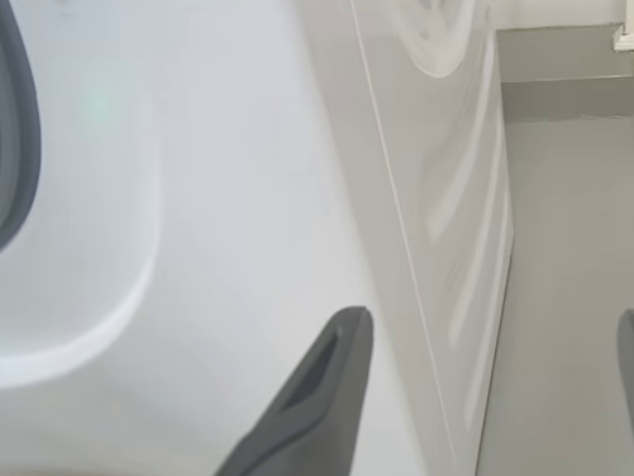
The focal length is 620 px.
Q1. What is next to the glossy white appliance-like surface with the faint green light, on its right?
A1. A beige-grey panel with a thin pale line running down it is next to it.

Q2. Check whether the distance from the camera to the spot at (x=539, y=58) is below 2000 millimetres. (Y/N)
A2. Y

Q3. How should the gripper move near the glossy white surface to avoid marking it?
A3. Slowly, without scraping it

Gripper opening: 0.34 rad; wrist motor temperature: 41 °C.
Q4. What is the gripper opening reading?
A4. The gripper opening is 0.34 rad.

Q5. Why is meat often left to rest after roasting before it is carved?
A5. Resting helps the meat keep more of its juices when it is cut.

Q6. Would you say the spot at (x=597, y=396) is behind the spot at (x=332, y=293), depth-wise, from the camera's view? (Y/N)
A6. Y

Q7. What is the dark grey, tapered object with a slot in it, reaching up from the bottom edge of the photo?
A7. A gripper finger

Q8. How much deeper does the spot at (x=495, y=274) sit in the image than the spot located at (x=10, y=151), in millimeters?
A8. It's 286 millimetres deeper.

